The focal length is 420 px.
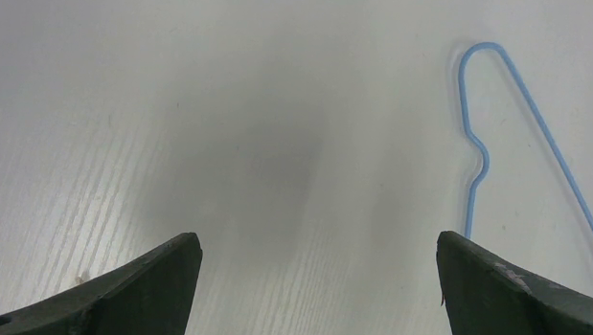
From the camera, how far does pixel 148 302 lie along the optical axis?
103mm

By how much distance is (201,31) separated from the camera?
217 mm

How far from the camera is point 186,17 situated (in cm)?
21.6

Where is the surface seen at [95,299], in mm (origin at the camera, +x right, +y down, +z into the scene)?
(-41, 27, 86)

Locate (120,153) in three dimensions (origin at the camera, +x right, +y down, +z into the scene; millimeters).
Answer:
(-84, -6, 205)

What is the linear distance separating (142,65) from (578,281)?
0.311 m

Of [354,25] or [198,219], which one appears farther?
[354,25]

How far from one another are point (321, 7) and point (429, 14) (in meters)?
0.070

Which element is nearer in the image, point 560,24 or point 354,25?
point 354,25

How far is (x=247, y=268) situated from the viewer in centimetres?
21.8

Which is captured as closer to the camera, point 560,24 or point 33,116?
point 33,116

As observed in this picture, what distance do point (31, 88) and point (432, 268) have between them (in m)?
0.231

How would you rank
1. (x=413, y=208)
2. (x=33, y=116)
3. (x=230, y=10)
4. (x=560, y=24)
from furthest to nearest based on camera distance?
(x=560, y=24), (x=413, y=208), (x=230, y=10), (x=33, y=116)

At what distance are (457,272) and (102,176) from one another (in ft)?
0.542

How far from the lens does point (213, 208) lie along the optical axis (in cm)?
21.5

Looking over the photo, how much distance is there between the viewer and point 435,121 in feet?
0.820

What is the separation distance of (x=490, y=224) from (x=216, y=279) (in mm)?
173

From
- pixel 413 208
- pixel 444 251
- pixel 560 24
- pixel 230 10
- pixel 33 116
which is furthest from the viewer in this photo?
pixel 560 24

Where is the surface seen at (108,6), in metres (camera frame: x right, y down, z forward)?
(-0.089, -0.077, 0.207)

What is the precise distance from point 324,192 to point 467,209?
3.79 inches

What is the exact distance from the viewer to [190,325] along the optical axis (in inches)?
8.26

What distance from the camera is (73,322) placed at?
0.244 feet

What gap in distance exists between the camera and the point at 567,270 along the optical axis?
0.273 metres
